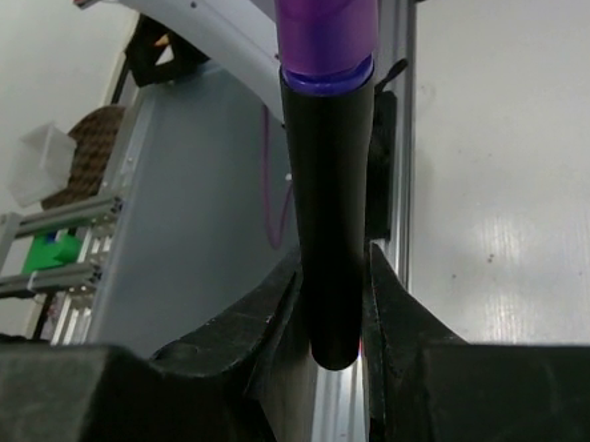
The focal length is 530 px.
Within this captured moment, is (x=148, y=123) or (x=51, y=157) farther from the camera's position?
(x=51, y=157)

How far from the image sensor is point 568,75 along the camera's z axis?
1.723 feet

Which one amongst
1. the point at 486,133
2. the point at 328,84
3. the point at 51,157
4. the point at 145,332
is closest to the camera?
the point at 328,84

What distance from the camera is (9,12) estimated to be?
88.12 inches

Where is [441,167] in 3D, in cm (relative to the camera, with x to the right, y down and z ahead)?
(16.6, -6.1, 57.6)

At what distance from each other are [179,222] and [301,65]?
29.03 inches

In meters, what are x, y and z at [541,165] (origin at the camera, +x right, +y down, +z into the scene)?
(0.250, -0.056, 0.504)

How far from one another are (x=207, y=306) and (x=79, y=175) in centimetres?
74.5

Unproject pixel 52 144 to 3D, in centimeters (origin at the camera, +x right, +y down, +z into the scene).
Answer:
(-57.5, -18.5, 130.9)

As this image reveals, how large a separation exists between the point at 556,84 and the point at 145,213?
0.627m

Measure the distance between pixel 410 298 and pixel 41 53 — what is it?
8.548 feet

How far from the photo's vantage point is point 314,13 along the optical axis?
0.079 metres

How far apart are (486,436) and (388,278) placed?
0.081 metres

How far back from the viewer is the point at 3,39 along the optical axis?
2.212 meters

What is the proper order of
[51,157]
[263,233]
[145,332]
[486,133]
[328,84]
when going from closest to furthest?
[328,84], [486,133], [263,233], [145,332], [51,157]

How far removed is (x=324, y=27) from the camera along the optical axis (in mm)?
81

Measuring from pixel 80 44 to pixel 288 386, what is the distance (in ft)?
8.960

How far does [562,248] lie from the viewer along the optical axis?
462 millimetres

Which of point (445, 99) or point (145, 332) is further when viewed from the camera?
point (145, 332)

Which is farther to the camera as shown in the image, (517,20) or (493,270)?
(517,20)

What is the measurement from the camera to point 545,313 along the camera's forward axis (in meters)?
0.450

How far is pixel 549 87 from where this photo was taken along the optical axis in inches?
20.97

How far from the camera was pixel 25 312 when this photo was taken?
2.129 metres
